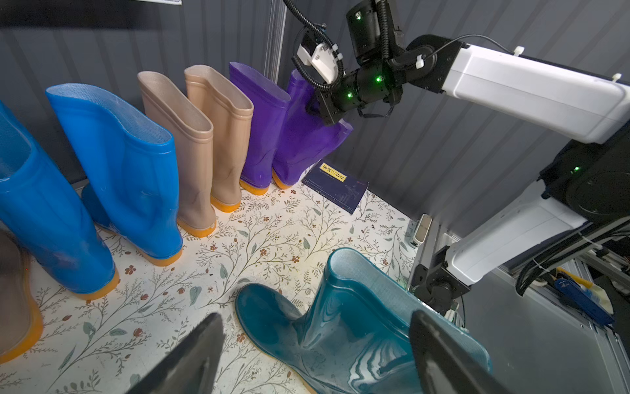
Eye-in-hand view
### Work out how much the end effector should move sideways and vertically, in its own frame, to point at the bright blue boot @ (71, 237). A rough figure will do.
29 cm to the left; 7 cm down

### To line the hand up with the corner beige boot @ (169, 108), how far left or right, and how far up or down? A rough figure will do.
20 cm to the left; 5 cm up

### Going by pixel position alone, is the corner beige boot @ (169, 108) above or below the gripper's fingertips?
above

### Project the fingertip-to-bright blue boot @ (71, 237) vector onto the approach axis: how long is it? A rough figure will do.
15 cm

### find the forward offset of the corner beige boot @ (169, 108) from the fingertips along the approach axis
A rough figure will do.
26 cm

